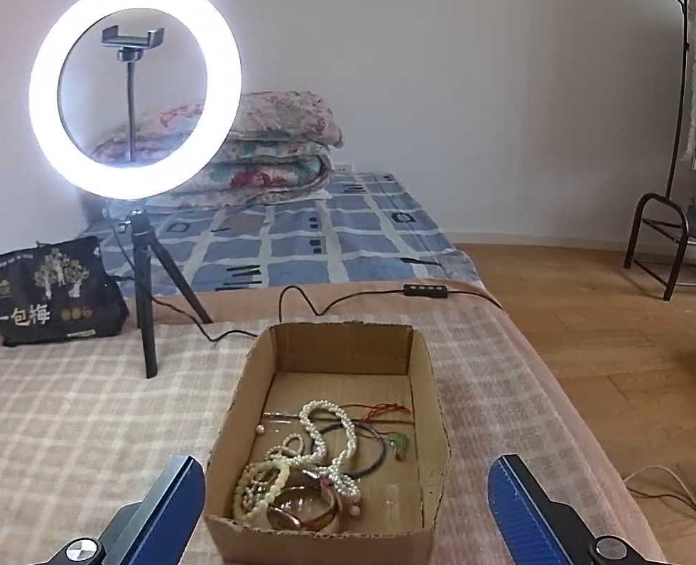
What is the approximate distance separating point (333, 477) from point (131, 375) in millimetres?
309

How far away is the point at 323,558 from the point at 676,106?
2363 mm

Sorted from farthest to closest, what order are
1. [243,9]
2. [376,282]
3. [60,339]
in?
[243,9] → [376,282] → [60,339]

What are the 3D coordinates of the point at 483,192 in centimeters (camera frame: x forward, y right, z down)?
(177.7, 56.9, -39.2)

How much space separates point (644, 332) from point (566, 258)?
0.60 metres

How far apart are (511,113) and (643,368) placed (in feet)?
3.67

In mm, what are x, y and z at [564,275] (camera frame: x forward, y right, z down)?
(1597, 862, -51)

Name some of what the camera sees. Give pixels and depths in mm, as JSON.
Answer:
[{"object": "box", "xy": [430, 383], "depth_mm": 387}, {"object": "jewelry", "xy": [312, 464], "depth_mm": 351}]

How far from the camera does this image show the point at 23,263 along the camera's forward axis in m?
0.52

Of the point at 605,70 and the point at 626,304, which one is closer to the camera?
the point at 626,304

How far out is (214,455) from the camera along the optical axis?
0.30 m

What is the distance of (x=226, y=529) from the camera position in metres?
0.25

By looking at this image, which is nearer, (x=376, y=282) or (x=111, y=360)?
(x=111, y=360)

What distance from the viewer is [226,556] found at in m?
0.27

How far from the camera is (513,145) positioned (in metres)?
1.69

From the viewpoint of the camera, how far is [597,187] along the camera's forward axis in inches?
69.65

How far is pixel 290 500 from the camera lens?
32.3cm

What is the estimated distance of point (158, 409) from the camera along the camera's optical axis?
1.408 ft
